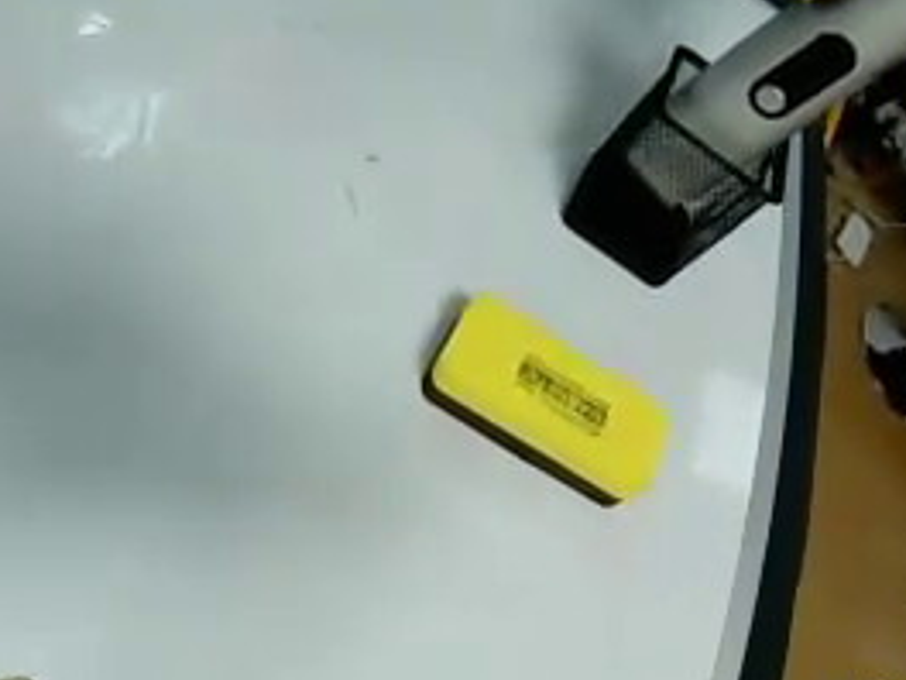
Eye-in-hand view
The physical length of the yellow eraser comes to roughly 113 millimeters.
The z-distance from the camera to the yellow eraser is 309 millimeters.
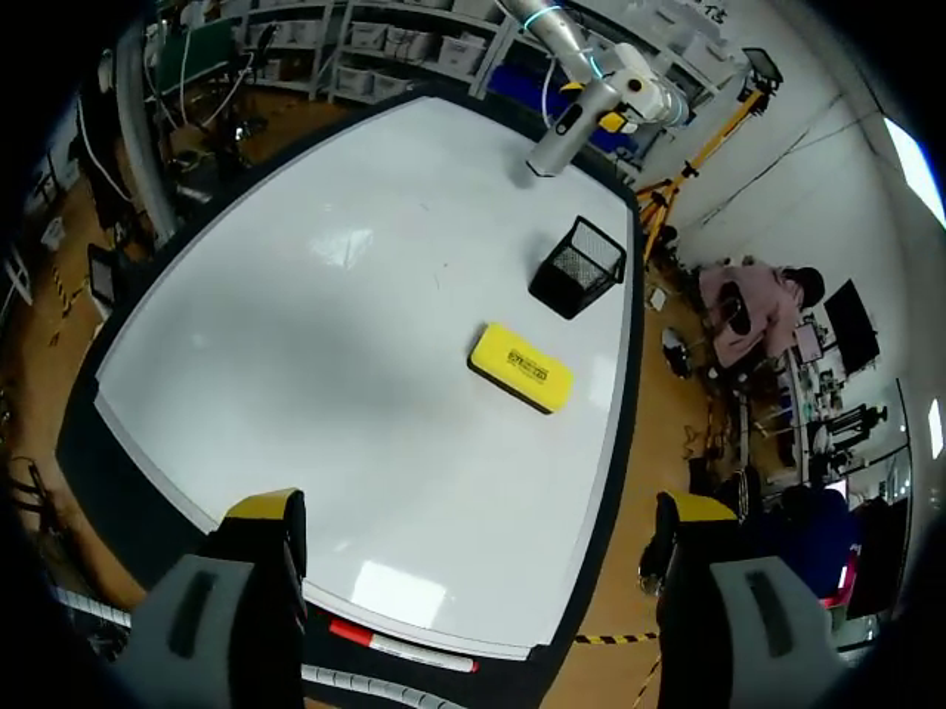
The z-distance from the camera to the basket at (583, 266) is 318 millimeters.
